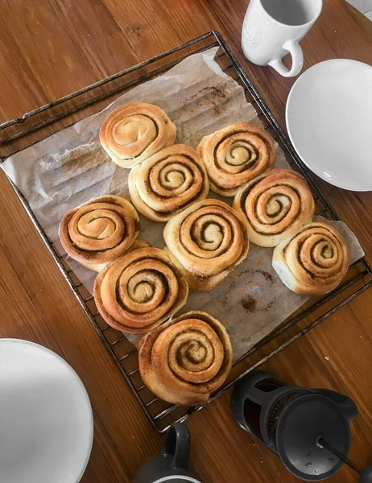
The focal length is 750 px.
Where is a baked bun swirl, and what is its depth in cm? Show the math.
Pixel: (186, 358)
Opposite edges: (147, 386), (225, 329)
Span in pixels = √((225 - 147)² + (386 - 329)²) = 97 px
Physical span ≈ 11.0 cm
Distance = focal length × physical span / span in pixels = 750 × 11.0 / 97 = 85.1 cm
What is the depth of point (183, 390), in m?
0.838
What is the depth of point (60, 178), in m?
0.909
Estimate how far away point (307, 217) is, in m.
0.932
